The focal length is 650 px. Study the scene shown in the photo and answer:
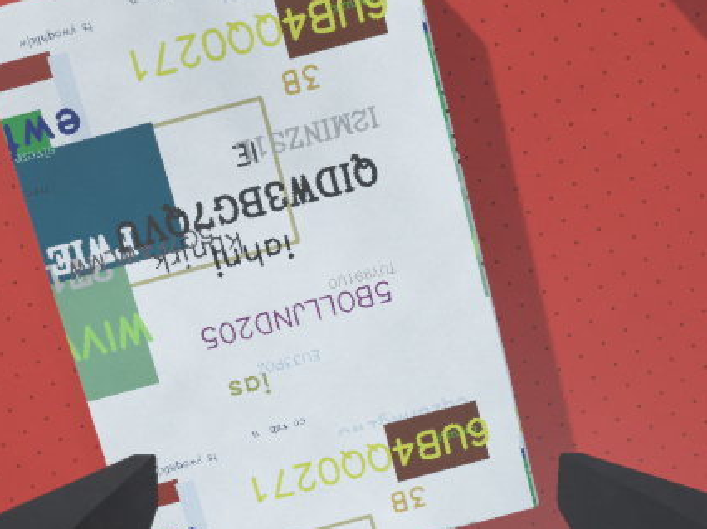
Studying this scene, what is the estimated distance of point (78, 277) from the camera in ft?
0.680

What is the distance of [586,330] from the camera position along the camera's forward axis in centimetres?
25.2

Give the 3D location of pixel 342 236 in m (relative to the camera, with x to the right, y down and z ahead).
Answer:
(-0.004, -0.009, 0.214)

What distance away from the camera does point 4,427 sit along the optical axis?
0.765 ft

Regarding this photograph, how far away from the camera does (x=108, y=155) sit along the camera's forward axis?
0.675 feet

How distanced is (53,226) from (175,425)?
0.250ft

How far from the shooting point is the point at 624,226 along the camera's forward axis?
250mm

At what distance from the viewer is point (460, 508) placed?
22.4 centimetres

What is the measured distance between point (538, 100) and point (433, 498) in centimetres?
14.6

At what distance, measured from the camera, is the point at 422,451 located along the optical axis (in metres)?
0.222

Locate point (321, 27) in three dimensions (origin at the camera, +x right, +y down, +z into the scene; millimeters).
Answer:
(-11, -74, 210)

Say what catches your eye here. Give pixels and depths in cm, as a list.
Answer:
- book [264,247]: 21.2 cm

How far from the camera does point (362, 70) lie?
0.694 ft

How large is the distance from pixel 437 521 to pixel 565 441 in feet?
0.208
